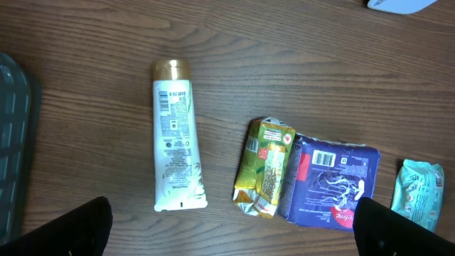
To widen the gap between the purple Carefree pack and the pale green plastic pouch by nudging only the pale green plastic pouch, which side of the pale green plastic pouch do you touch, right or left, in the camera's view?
left
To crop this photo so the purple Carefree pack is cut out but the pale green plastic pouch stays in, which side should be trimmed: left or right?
left
